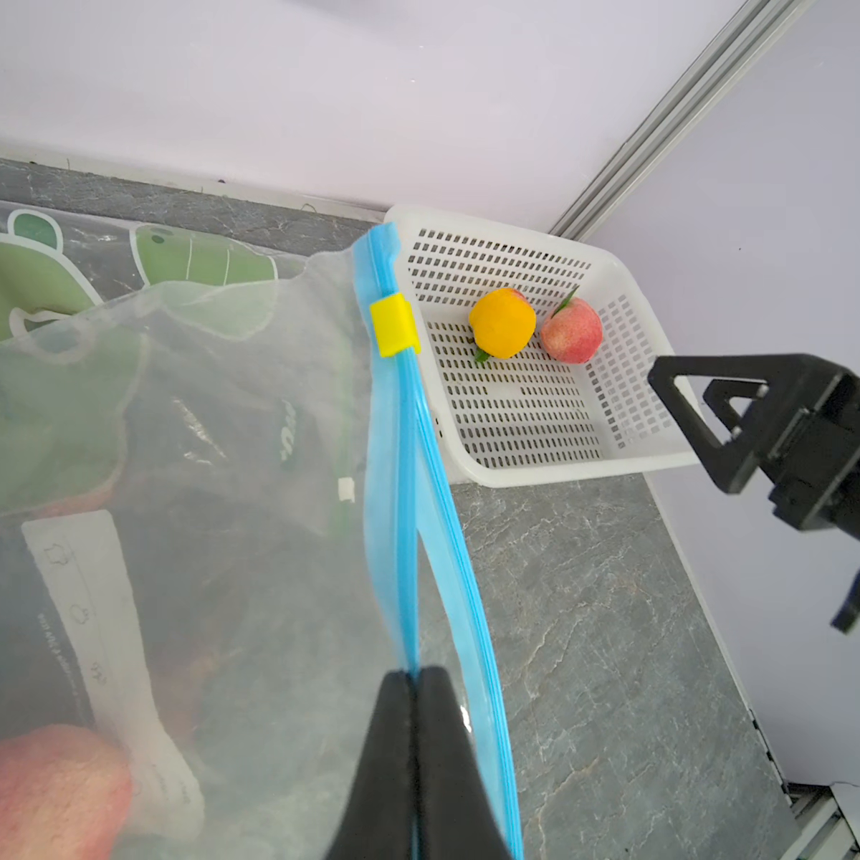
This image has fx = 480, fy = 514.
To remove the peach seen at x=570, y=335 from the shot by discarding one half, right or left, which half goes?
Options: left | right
right

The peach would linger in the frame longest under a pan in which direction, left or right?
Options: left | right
right

